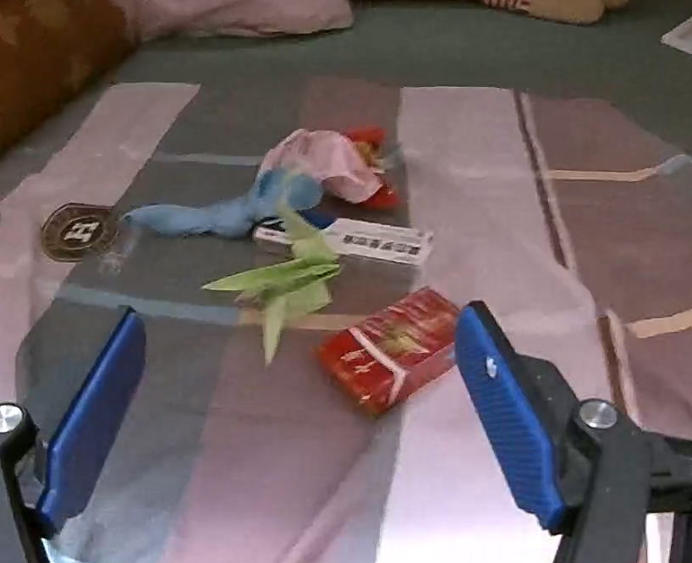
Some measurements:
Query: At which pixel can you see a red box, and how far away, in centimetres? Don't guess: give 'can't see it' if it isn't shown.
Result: 389,361, 30.9 cm
